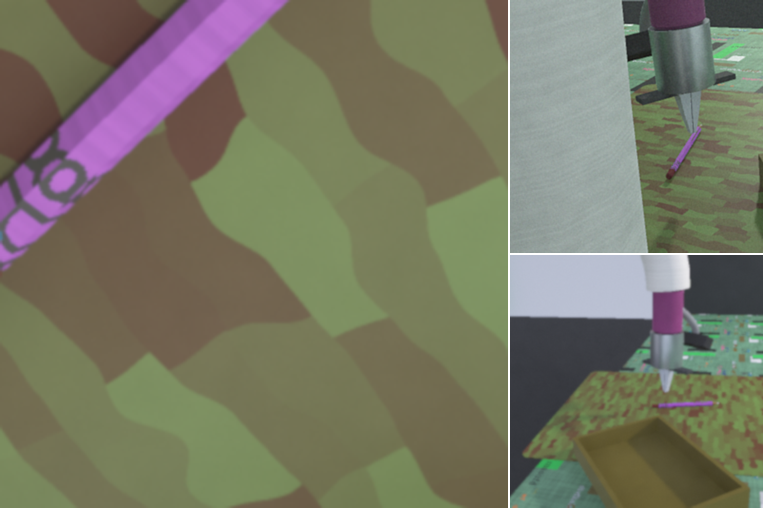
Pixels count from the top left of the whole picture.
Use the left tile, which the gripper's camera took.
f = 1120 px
From the point at (196, 409) to the pencil located at (235, 4) it is 2 in.
In camera coordinates, the pencil located at (235, 4) has a depth of 4 in.
The point at (196, 409) sits 6 in from the camera.
Looking at the point at (503, 86) and the point at (4, 421), the camera sits closer to the point at (503, 86).
The actual distance between the point at (259, 92) and the point at (503, 86) is close to 1 in.
The distance from the point at (180, 23) to the point at (358, 460) is 3 in.
Comparing the point at (259, 494) with the point at (259, 92), the nearer to the camera is the point at (259, 92).
The point at (180, 23) lies at roughly 4 in from the camera.
